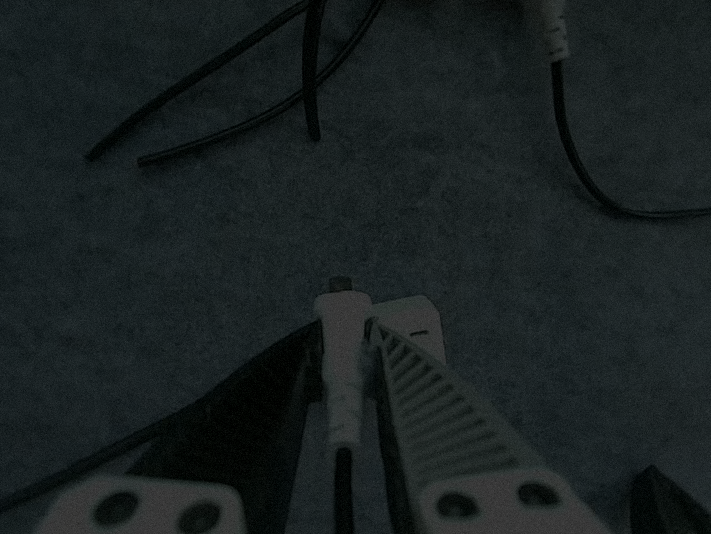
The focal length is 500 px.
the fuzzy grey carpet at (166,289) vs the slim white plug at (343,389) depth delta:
6.1 cm
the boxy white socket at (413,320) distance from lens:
18.4 cm
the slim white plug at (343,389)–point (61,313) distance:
11.4 cm
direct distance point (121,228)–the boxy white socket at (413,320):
10.9 cm
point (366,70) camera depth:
18.9 cm
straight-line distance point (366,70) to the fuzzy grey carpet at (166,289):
11.0 cm
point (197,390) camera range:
19.0 cm
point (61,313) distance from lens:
17.6 cm
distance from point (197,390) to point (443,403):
12.1 cm
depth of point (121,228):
17.7 cm
